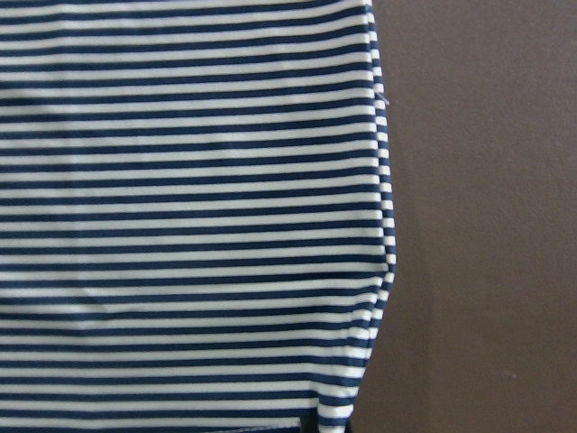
**Question:** Estimate the distance that separates the point at (495, 138) and the point at (298, 206). Answer in mm.
**Answer:** 81

**Question:** From where this photo was taken, how far away is the point at (288, 69), in mm?
**Answer:** 169

**Question:** So how far away from us is the point at (82, 78) in this picture, in mm?
**Answer:** 170

**Question:** Not the pixel distance, the real one: how far is the point at (418, 377) from the point at (256, 111), in mm?
**Answer:** 123

**Question:** How far apart, point to point, are the point at (288, 69) and the point at (110, 53), in mm?
**Answer:** 73

**Question:** From this vantage point, how far off is the point at (256, 111), in mm?
**Answer:** 168

**Question:** Could you estimate how far the point at (495, 138) is from the camera, in mm?
**Answer:** 163

